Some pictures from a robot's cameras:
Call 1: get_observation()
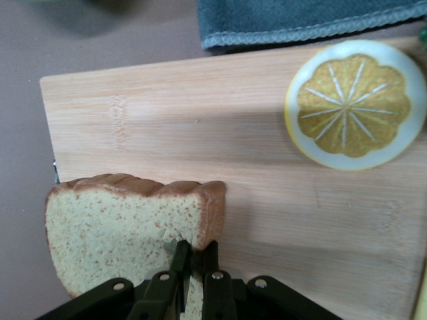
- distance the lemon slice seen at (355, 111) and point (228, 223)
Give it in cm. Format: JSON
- {"answer_cm": 9.2}
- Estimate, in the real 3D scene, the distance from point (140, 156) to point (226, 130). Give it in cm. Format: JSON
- {"answer_cm": 6.2}
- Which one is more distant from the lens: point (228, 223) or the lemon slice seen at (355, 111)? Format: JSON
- {"answer": "point (228, 223)"}
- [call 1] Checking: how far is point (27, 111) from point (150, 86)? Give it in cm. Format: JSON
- {"answer_cm": 13.5}
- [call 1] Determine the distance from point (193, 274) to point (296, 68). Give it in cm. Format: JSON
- {"answer_cm": 12.8}
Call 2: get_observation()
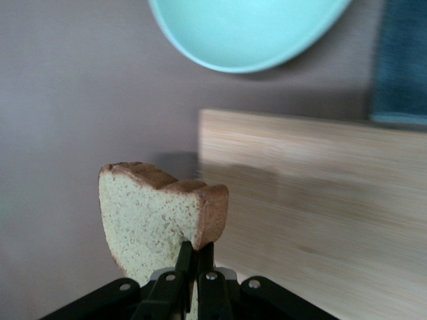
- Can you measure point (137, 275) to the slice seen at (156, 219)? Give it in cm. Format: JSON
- {"answer_cm": 5.7}
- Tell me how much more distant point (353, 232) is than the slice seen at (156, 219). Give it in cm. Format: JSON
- {"answer_cm": 3.0}
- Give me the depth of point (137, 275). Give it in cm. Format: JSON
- {"answer_cm": 18.9}
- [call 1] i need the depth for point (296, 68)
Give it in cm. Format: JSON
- {"answer_cm": 12.5}
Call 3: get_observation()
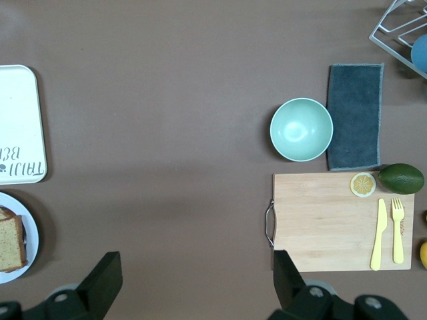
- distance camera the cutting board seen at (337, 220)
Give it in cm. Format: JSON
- {"answer_cm": 60.0}
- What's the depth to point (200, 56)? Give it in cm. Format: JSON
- {"answer_cm": 57.6}
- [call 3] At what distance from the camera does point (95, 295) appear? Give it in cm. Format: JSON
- {"answer_cm": 11.6}
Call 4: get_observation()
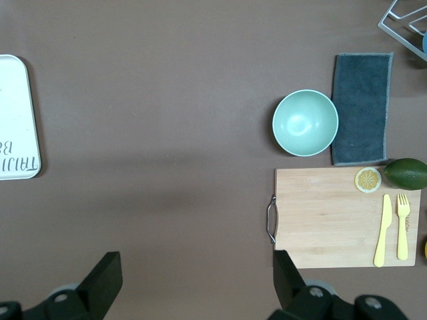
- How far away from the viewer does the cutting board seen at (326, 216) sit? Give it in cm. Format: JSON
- {"answer_cm": 58.4}
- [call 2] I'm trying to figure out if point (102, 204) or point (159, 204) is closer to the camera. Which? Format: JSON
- {"answer": "point (159, 204)"}
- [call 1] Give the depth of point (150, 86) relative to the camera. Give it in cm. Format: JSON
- {"answer_cm": 15.7}
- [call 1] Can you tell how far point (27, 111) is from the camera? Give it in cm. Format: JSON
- {"answer_cm": 21.7}
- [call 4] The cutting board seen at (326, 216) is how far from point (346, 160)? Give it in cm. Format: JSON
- {"answer_cm": 13.5}
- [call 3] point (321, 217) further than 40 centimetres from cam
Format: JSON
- {"answer": true}
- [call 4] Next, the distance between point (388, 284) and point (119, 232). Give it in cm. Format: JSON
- {"answer_cm": 64.7}
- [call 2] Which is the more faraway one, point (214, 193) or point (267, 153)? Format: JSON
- {"answer": "point (267, 153)"}
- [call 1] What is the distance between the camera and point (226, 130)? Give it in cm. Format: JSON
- {"answer_cm": 14.6}
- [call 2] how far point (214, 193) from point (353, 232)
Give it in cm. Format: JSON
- {"answer_cm": 12.1}
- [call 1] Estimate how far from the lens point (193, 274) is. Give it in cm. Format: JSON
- {"answer_cm": 15.3}
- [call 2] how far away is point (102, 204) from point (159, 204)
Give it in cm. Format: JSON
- {"answer_cm": 6.9}
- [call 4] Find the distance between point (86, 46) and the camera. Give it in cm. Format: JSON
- {"answer_cm": 54.6}
